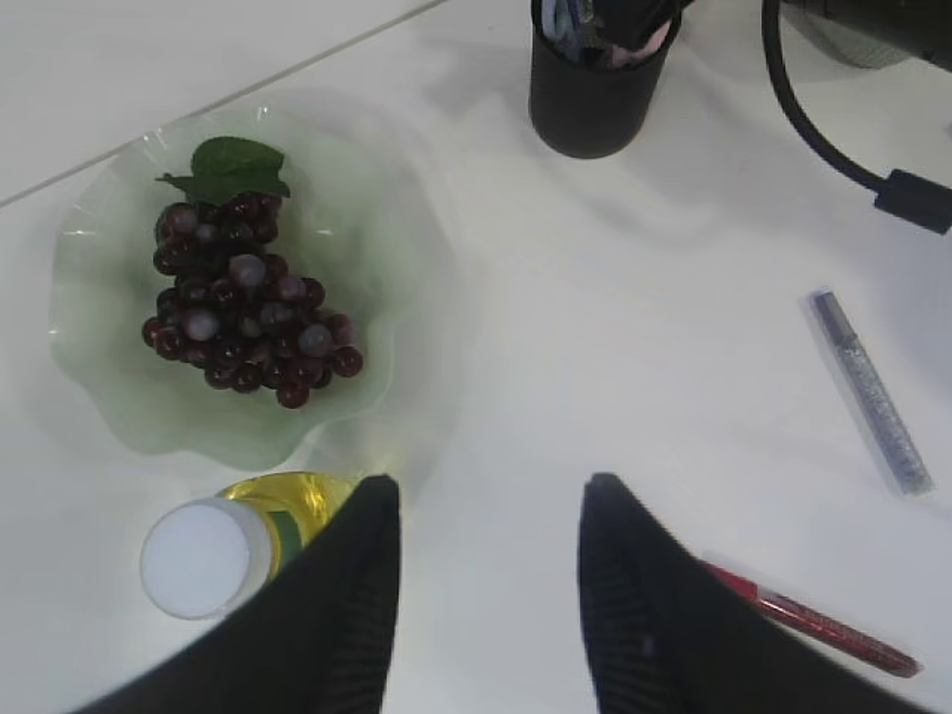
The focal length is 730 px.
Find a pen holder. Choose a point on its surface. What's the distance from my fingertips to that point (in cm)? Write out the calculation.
Where the fingertips would meet: at (490, 525), depth ~ 12.0 cm
Pen holder: at (586, 110), depth ~ 44.0 cm
Ahead = object depth - fingertip depth = 44.0 - 12.0 = 32.0 cm
Right of the fingertips ~ 6.4 cm
Down from the fingertips ~ -16.5 cm
Distance = sqrt(ahead**2 + right**2 + down**2) = sqrt(32.0**2 + 6.4**2 + (-16.5)**2) = 36.6 cm
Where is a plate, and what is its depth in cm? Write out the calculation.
Location: (348, 234)
Opposite edges: (174, 451), (291, 115)
Apparent size = sqrt((291 - 174)**2 + (451 - 115)**2) = 356 px
True size ~ 21.3 cm
Depth = focal length * true size / apparent size = 730 * 21.3 / 356 = 43.7 cm
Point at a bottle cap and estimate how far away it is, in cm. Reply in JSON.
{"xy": [206, 554], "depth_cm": 25.1}
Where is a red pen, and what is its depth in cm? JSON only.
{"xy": [781, 610], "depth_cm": 42.0}
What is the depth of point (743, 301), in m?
0.471
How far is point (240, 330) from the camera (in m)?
0.408
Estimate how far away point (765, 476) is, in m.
0.445
